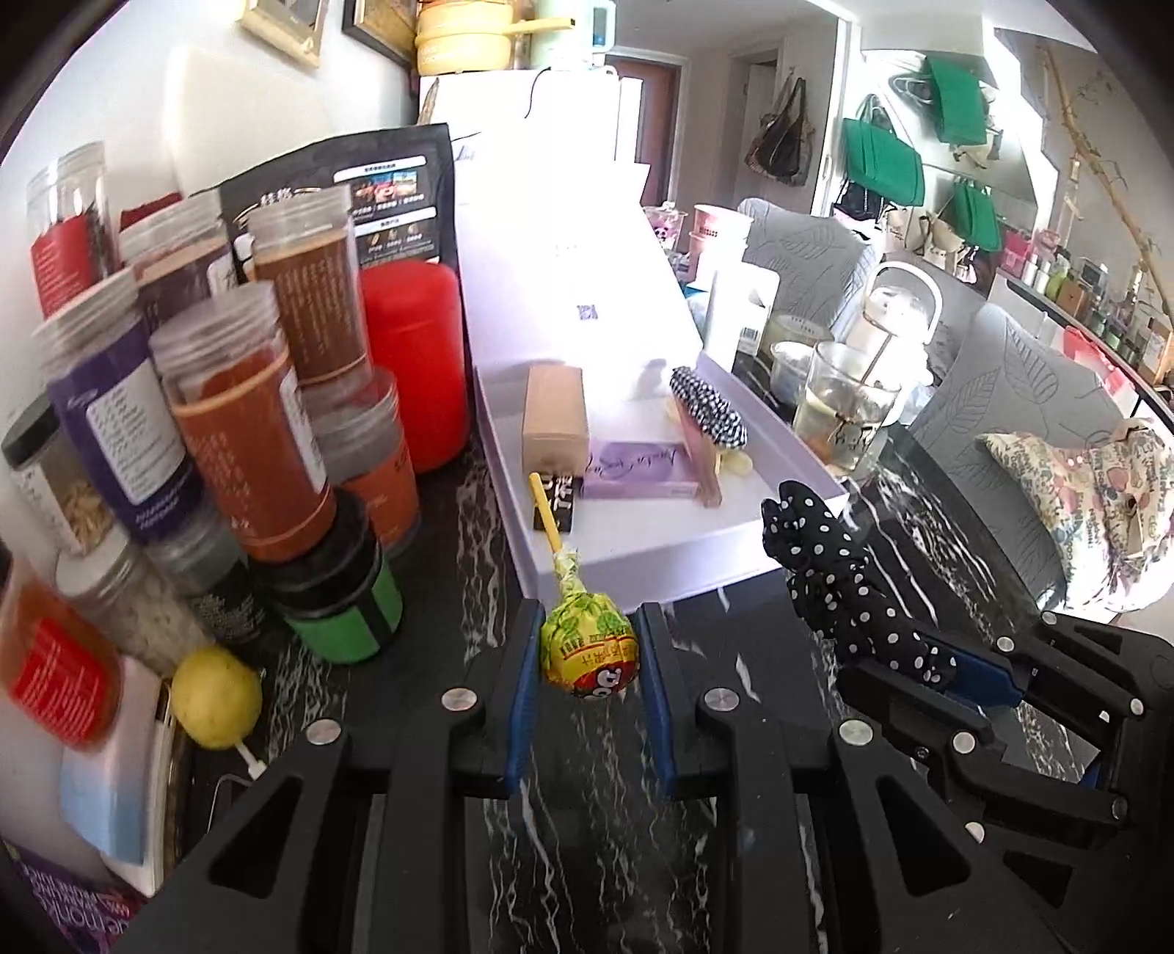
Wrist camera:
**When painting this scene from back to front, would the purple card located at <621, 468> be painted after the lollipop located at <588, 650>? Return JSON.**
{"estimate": "no"}

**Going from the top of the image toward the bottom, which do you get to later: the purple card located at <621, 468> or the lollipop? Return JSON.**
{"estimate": "the lollipop"}

